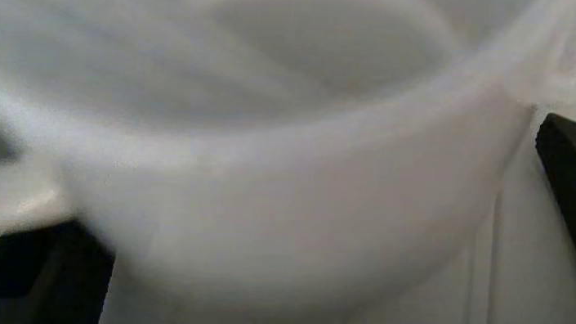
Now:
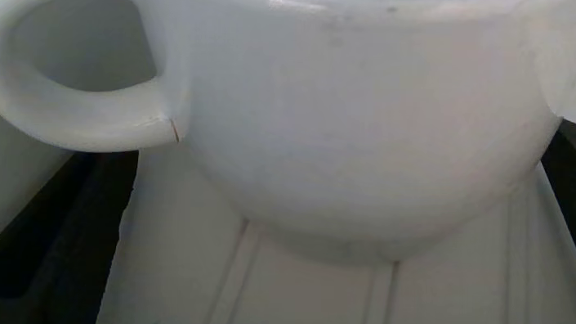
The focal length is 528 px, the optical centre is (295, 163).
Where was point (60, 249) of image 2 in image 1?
on the gripper
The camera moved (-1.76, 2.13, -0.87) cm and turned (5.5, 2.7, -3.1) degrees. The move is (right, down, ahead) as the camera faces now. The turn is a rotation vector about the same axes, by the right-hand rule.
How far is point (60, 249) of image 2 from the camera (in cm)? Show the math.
In image 1: it moves with the camera, so can't triangulate
Depth by eye ≈ 8.2 cm
